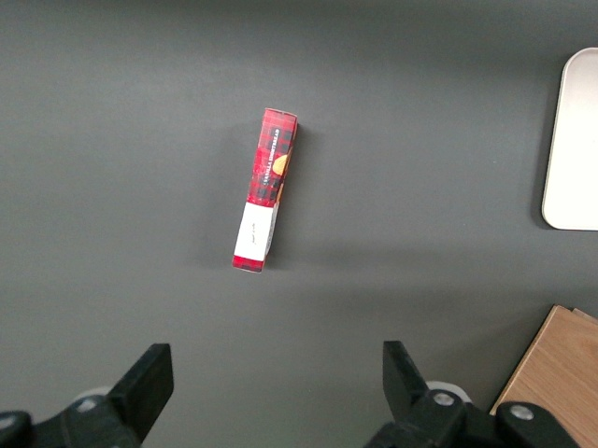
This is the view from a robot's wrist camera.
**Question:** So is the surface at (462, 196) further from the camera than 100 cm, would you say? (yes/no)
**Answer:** No

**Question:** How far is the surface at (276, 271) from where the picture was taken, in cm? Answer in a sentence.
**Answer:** The distance between the lens and the surface at (276, 271) is 57.9 cm.

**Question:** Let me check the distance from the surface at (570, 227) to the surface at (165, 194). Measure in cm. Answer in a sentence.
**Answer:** The vector from the surface at (570, 227) to the surface at (165, 194) has a length of 63.5 cm.

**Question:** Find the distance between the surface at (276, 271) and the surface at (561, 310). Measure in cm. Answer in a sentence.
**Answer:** The surface at (561, 310) lies at a distance from the surface at (276, 271) of about 46.0 cm.

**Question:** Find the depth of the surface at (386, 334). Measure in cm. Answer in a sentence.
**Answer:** The depth of the surface at (386, 334) is 60.3 cm.

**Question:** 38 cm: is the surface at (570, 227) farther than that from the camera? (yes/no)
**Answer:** Yes

